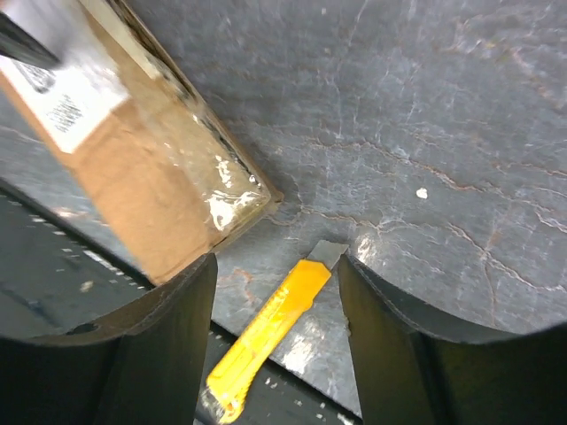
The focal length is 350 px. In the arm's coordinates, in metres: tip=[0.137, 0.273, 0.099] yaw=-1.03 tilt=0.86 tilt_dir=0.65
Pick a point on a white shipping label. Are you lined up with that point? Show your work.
White shipping label: at (72, 97)
Spot straight below the gripper: (296, 242)
Offset right in the image ≈ -0.101 m
Offset up in the image ≈ 0.078 m
Image right, in the arm's axes = (cos(yaw), sin(yaw)) = (cos(-1.03), sin(-1.03)) = (0.515, -0.857)
Image up, in the arm's axes = (-sin(yaw), cos(yaw)) = (0.857, 0.515)
Move = offset right × image right + offset up × image up = -0.101 × (0.515, -0.857) + 0.078 × (0.857, 0.515) = (0.015, 0.127) m
Goal = tip + move = (0.137, 0.273) + (0.015, 0.127) = (0.152, 0.400) m
Length of the move = √(0.015² + 0.127²) = 0.128 m
Lined up (within 0.02 m)? 0.128 ≥ 0.02, so no
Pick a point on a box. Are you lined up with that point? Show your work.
Box: at (168, 177)
Spot straight below the gripper: (296, 242)
Offset right in the image ≈ -0.053 m
Offset up in the image ≈ 0.039 m
Image right, in the arm's axes = (cos(yaw), sin(yaw)) = (cos(-1.03), sin(-1.03)) = (0.515, -0.857)
Image up, in the arm's axes = (-sin(yaw), cos(yaw)) = (0.857, 0.515)
Move = offset right × image right + offset up × image up = -0.053 × (0.515, -0.857) + 0.039 × (0.857, 0.515) = (0.006, 0.066) m
Goal = tip + move = (0.137, 0.273) + (0.006, 0.066) = (0.143, 0.339) m
Length of the move = √(0.006² + 0.066²) = 0.066 m
Lined up (within 0.02 m)? 0.066 ≥ 0.02, so no
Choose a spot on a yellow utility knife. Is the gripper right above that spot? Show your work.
Yellow utility knife: at (229, 381)
Spot straight below the gripper: (296, 242)
Offset right in the image ≈ -0.045 m
Offset up in the image ≈ -0.092 m
Image right, in the arm's axes = (cos(yaw), sin(yaw)) = (cos(-1.03), sin(-1.03)) = (0.515, -0.857)
Image up, in the arm's axes = (-sin(yaw), cos(yaw)) = (0.857, 0.515)
Move = offset right × image right + offset up × image up = -0.045 × (0.515, -0.857) + (-0.092) × (0.857, 0.515) = (-0.102, -0.009) m
Goal = tip + move = (0.137, 0.273) + (-0.102, -0.009) = (0.035, 0.264) m
Length of the move = √((-0.102)² + (-0.009)²) = 0.102 m
Lined up (within 0.02 m)? 0.102 ≥ 0.02, so no
